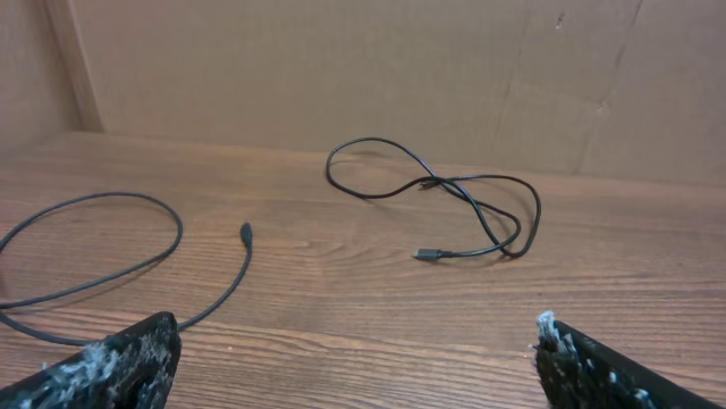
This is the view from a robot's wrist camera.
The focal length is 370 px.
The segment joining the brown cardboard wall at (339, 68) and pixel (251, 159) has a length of 19.7 centimeters.
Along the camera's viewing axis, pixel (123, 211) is 43.3 centimeters out.
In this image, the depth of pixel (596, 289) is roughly 36.6 centimeters.
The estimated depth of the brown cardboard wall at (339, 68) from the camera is 55.9 centimeters.
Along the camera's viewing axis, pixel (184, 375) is 26.0 centimeters out.
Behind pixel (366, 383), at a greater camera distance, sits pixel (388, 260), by 12.0 centimeters.
